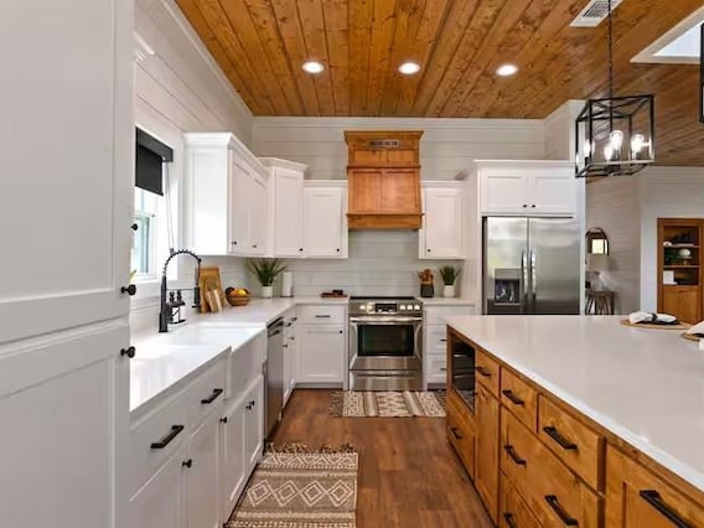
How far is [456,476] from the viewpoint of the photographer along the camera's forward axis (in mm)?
2855

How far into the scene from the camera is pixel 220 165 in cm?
340

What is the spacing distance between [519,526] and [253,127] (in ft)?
15.5

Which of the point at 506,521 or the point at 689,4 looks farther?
the point at 689,4

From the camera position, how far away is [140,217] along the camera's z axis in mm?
2885

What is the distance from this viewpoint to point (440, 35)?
11.1 feet

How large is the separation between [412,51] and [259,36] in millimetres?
1152

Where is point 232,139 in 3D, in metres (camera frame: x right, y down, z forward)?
(-0.87, -0.90, 3.42)

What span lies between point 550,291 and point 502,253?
589 millimetres

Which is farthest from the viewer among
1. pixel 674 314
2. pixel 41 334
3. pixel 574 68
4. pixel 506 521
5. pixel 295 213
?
pixel 674 314

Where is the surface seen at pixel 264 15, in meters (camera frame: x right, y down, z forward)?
(-0.58, -1.64, 3.11)

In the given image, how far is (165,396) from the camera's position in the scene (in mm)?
1475

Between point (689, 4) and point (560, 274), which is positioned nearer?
point (689, 4)

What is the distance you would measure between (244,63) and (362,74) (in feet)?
3.27

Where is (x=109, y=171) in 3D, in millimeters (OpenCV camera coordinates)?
(-570, -217, 1113)

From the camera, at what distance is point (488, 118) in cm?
533

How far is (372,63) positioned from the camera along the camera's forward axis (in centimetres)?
386

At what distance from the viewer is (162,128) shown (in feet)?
9.70

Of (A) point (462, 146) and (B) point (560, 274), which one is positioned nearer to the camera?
(B) point (560, 274)

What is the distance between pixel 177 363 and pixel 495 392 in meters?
1.41

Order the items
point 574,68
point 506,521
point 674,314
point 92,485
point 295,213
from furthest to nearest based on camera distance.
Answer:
1. point 674,314
2. point 295,213
3. point 574,68
4. point 506,521
5. point 92,485

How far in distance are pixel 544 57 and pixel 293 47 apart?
1.99 m

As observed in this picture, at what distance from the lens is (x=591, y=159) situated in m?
2.67
